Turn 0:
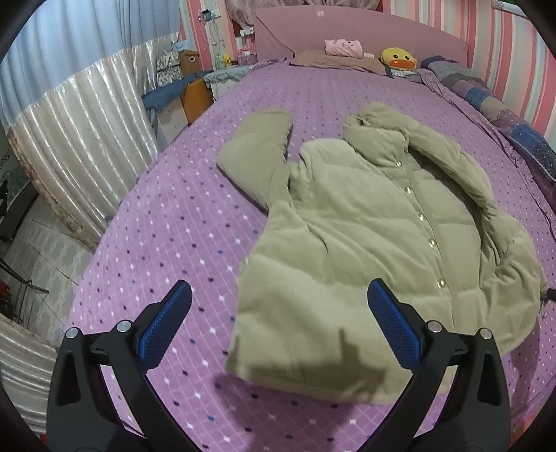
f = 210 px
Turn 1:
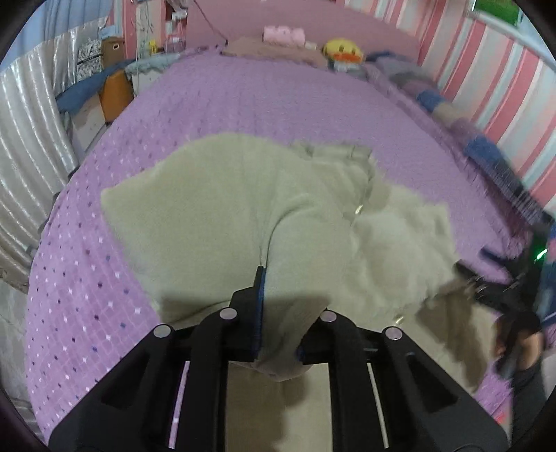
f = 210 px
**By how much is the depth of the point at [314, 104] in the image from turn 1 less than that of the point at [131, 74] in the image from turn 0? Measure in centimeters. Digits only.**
20.6

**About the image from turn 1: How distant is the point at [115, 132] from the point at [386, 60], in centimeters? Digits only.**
165.5

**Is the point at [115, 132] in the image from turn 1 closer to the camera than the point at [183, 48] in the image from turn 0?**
Yes

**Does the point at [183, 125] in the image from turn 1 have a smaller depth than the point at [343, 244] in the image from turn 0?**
No

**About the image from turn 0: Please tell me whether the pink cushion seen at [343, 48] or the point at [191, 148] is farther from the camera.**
pink cushion seen at [343, 48]

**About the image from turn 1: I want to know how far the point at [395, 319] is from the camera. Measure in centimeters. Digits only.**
25.3

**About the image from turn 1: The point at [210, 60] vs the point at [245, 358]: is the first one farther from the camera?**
Yes

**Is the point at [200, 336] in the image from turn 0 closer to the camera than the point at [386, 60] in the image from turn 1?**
Yes

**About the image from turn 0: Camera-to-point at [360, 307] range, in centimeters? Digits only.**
20.3

